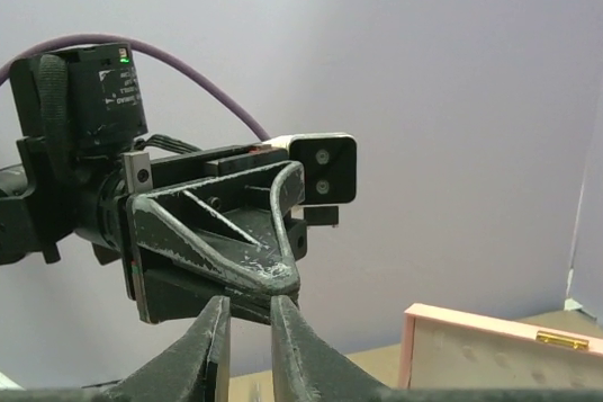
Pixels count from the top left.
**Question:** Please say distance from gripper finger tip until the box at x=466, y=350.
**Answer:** 11.9 inches.

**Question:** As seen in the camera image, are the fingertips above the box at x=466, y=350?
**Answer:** Yes.

